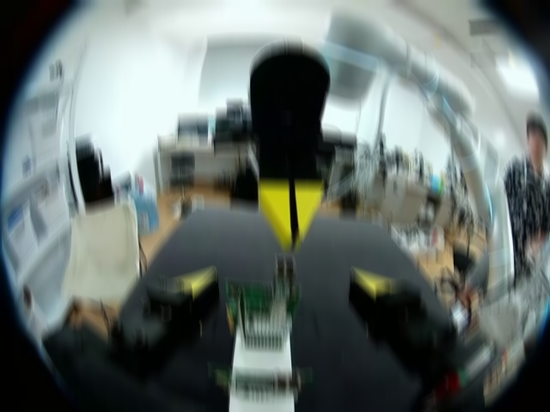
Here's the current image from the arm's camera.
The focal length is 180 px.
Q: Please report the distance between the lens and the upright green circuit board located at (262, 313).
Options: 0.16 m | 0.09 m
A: 0.16 m
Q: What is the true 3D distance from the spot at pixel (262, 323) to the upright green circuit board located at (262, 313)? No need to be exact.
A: 0.02 m
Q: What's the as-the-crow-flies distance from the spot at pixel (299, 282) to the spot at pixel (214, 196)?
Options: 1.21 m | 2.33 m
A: 2.33 m
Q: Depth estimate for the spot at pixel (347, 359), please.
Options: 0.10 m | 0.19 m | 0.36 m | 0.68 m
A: 0.19 m
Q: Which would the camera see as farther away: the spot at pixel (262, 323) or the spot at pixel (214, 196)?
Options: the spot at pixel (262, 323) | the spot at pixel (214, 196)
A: the spot at pixel (214, 196)
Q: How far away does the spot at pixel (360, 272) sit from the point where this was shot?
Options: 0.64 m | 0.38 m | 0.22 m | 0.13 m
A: 0.38 m
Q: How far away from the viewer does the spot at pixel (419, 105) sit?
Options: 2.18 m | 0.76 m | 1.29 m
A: 2.18 m
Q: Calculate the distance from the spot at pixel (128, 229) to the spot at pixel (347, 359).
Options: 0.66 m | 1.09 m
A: 1.09 m
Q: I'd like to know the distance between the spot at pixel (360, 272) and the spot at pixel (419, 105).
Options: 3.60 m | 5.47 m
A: 3.60 m
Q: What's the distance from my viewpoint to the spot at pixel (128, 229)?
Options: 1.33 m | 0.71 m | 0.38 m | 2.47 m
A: 0.71 m
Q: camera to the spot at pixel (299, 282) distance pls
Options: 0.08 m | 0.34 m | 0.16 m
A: 0.34 m
